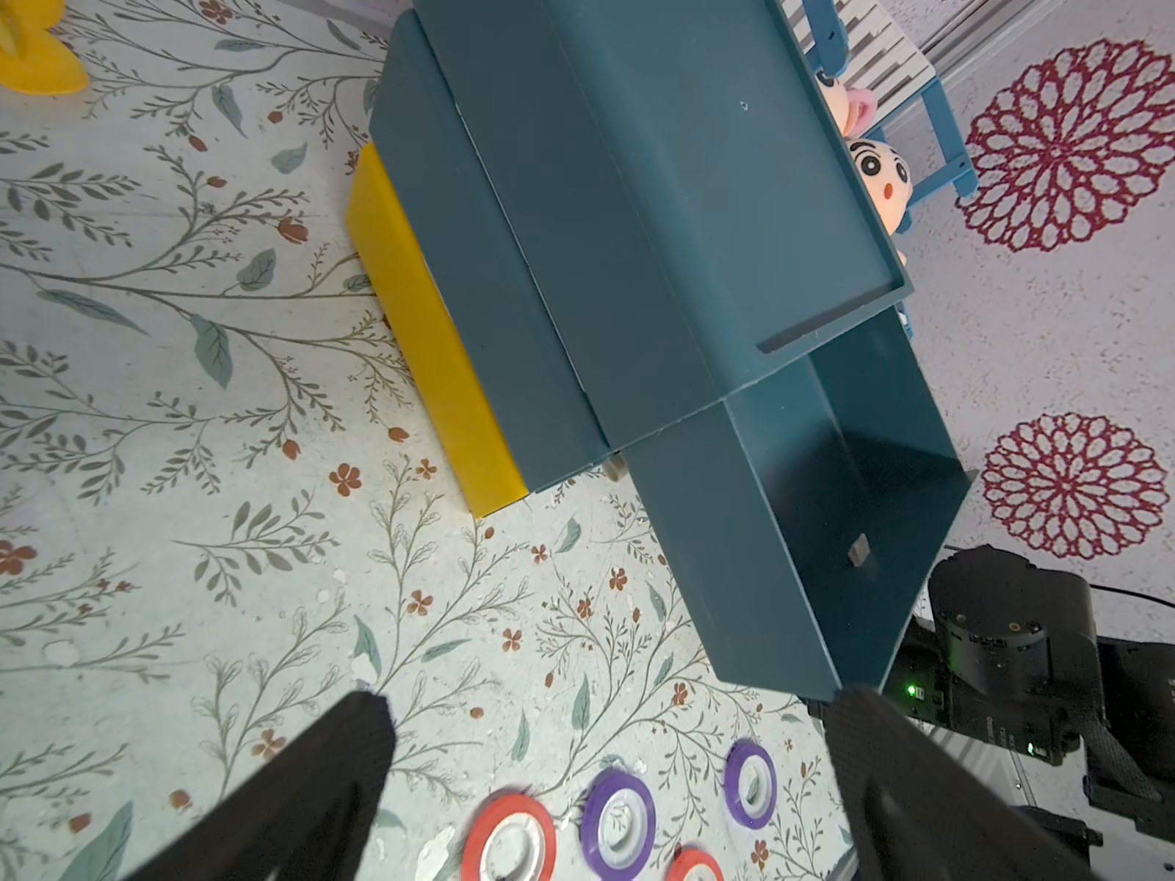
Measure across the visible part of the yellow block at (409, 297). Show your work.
Actual span ≈ 19.3 cm
Edges: (355, 175), (502, 506)
Span in the image = √((502 - 355)² + (506 - 175)²) = 362 px
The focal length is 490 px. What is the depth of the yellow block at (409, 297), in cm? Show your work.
Depth = focal length · actual span / span in the image = 490 · 19.3 / 362 = 26.1 cm
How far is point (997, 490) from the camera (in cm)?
67.2
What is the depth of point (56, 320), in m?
0.228
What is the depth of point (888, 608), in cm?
19.9
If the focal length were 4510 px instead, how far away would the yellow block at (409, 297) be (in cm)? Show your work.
Depth = focal length · actual span / span in the image = 4510 · 19.3 / 362 = 240.5 cm
